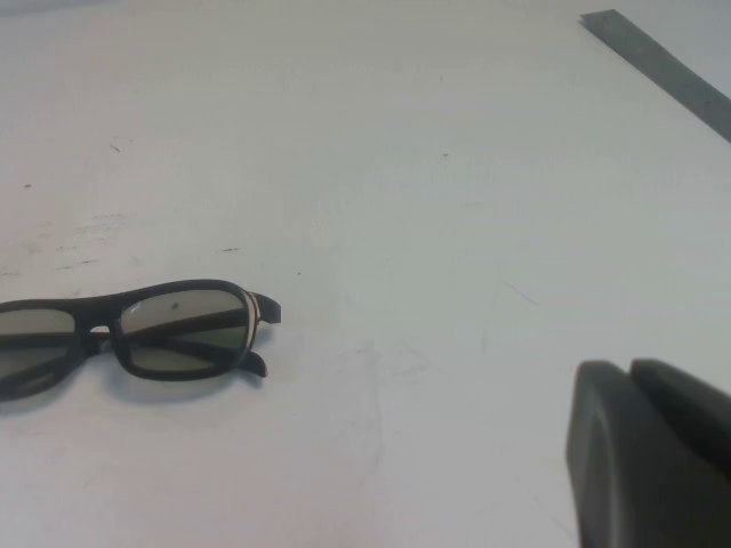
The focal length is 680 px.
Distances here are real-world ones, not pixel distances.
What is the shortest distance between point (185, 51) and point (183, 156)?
179 millimetres

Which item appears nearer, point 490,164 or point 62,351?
point 62,351

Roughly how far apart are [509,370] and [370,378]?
0.06 m

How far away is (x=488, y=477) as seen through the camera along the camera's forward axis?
0.847ft

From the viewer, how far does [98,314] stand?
315 millimetres

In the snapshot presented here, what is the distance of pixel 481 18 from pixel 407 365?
1.300ft

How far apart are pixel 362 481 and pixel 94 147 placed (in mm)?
329

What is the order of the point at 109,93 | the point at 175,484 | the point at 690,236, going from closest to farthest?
the point at 175,484
the point at 690,236
the point at 109,93

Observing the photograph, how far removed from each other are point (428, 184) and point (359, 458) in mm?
193

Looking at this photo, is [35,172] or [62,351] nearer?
[62,351]

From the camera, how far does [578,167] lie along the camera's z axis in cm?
40.8

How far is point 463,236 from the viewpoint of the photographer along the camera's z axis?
367mm

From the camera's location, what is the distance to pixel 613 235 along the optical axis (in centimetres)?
35.7

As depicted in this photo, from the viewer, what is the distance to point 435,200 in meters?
0.40

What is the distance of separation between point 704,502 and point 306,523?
0.20 m

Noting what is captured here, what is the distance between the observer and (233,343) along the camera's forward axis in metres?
0.30

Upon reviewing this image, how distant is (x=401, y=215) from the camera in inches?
15.25

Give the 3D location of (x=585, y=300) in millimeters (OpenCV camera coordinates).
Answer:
(108, 9, 323)

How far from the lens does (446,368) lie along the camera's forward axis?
300 mm

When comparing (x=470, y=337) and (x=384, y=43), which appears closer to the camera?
(x=470, y=337)

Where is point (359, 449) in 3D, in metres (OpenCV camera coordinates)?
(0.001, 0.066, 0.272)

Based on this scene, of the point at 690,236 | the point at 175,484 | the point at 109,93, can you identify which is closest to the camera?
the point at 175,484

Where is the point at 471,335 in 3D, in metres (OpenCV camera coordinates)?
(0.053, 0.024, 0.313)
